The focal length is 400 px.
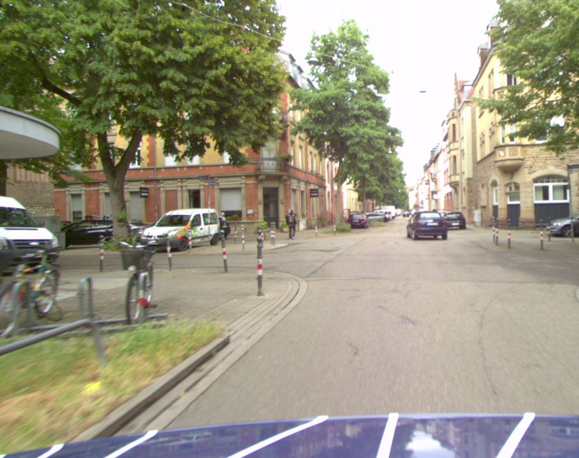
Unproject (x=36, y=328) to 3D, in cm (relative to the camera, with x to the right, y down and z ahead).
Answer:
(-316, 128, 639)

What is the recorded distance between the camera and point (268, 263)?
531 inches

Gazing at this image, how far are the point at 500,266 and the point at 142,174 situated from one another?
29.2m

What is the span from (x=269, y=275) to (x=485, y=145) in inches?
968

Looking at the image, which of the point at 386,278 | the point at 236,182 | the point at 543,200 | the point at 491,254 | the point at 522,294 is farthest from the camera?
the point at 236,182

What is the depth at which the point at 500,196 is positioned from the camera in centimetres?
2384

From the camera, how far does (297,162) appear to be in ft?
109

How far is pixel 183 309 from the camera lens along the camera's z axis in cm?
752

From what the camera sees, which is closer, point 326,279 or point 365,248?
point 326,279

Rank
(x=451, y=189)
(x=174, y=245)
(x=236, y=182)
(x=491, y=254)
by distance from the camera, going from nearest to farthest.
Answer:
(x=491, y=254), (x=174, y=245), (x=236, y=182), (x=451, y=189)

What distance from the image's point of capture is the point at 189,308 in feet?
24.6

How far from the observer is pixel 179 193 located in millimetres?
32624

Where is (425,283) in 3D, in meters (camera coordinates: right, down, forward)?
(2.98, 1.21, 8.43)

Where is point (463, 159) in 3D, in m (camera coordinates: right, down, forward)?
(18.30, -7.27, 39.17)

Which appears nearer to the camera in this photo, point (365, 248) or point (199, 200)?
point (365, 248)

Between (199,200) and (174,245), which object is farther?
(199,200)

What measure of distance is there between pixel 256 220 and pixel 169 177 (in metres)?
7.57

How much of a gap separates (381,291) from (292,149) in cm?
2596

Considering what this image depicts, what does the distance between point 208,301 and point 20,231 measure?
324 inches

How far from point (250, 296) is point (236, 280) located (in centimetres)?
251

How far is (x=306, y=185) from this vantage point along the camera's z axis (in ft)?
118

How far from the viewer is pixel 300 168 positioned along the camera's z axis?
113 ft

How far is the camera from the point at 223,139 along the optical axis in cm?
1735
